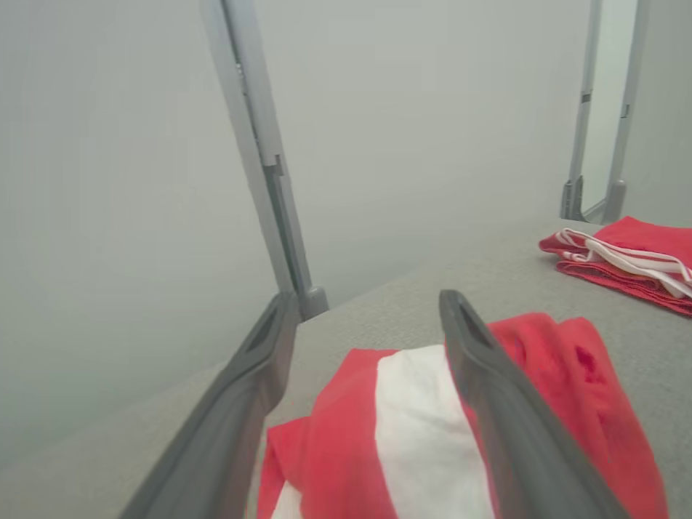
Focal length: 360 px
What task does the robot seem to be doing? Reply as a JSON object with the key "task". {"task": "handling cloth items, possibly to fold them"}
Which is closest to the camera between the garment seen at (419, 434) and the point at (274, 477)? The garment seen at (419, 434).
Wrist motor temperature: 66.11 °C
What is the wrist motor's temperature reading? 66.11 °C
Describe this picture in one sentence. Two dark gripper fingers are at a crumpled red and white cloth on a grey surface, with a folded red and white cloth further back on the right and pale panels behind.
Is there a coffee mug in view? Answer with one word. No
